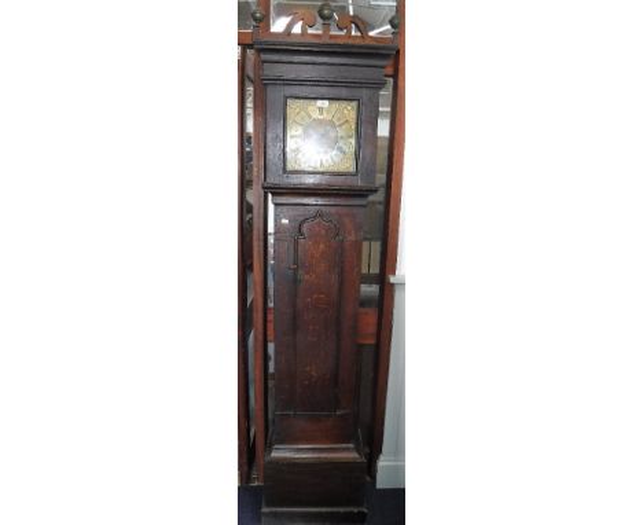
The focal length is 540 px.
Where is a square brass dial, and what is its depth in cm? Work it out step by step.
Position in the image: (320, 135)
Edges: (312, 99), (330, 172)
Size in pixels = √((330 - 312)² + (172 - 99)²) = 75 px
Physical size ≈ 27.0 cm
Distance from the camera = focal length × physical size / size in pixels = 540 × 27.0 / 75 = 194.4 cm
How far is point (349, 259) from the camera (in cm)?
200.7
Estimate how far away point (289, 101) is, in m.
1.911
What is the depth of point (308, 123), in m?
1.921
